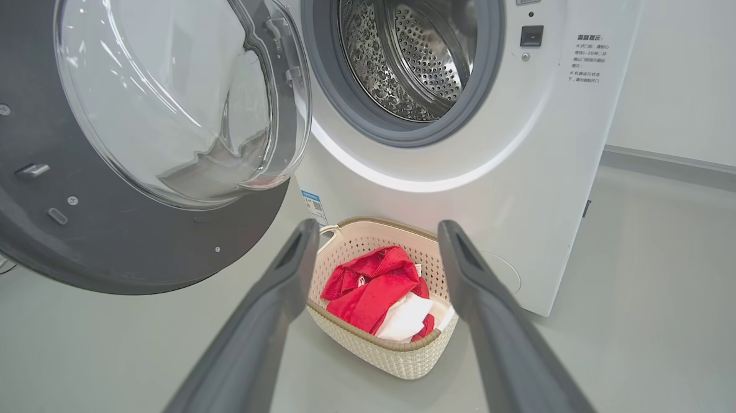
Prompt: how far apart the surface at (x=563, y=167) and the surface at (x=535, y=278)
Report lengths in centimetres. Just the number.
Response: 20.7

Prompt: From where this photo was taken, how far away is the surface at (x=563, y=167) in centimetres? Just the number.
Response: 37.7

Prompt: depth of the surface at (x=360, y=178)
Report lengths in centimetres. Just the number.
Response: 59.8

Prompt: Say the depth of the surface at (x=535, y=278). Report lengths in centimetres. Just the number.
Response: 49.6

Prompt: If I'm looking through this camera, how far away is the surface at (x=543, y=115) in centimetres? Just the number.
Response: 36.1

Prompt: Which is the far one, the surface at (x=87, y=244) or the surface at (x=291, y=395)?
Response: surface at (x=291, y=395)

